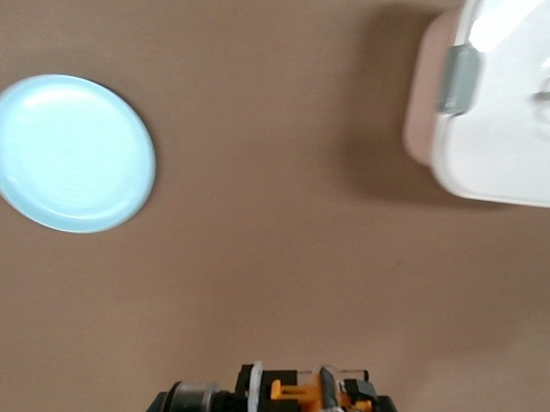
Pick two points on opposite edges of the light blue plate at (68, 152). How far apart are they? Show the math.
True size ≈ 18.5 cm
Edges: (44, 224), (91, 83)
Size in the image = √((91 - 44)² + (224 - 83)²) = 149 px
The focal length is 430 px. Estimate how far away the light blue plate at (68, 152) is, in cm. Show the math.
Distance = focal length × true size / size in the image = 430 × 18.5 / 149 = 53.4 cm
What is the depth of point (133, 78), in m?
0.52
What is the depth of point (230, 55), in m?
0.53
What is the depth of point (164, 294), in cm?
62.3
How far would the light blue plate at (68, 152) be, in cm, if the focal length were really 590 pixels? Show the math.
Distance = focal length × true size / size in the image = 590 × 18.5 / 149 = 73.3 cm
